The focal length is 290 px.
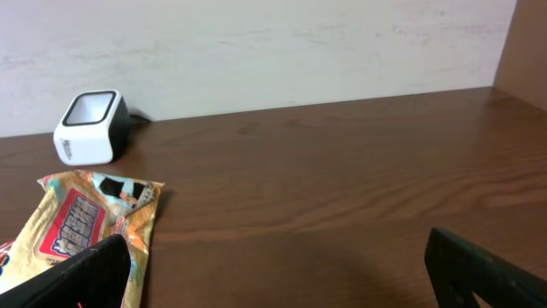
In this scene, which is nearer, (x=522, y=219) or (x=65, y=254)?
(x=65, y=254)

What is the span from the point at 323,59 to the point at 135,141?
1.277 ft

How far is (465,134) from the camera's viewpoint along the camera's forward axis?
472 millimetres

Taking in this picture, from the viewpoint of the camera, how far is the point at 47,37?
508 millimetres

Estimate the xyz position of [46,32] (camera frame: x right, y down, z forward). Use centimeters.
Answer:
(-39.8, -21.4, 50.4)

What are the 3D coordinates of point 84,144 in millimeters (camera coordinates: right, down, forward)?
(-292, -15, 448)

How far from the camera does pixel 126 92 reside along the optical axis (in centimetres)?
57.1

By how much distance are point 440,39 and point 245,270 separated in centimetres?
58.0

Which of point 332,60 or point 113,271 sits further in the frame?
point 332,60

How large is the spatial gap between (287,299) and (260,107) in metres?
0.426

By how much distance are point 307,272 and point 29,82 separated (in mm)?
611

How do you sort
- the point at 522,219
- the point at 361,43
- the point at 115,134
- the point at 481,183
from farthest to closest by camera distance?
the point at 361,43 → the point at 115,134 → the point at 481,183 → the point at 522,219

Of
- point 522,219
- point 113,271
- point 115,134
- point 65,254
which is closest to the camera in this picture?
point 113,271

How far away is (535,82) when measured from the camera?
54.4 centimetres

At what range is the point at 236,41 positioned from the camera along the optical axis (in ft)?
1.785

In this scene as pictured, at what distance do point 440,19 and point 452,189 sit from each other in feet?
1.248

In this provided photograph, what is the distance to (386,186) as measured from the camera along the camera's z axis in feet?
1.226

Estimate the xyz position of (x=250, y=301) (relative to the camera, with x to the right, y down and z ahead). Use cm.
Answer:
(-2.0, 12.8, 25.4)

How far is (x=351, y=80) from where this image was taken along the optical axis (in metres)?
0.605

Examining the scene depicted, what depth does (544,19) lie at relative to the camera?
1.700 ft

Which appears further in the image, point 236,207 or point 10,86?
point 10,86

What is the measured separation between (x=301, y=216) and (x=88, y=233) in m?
0.217

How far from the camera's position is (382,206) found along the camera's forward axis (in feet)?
1.127
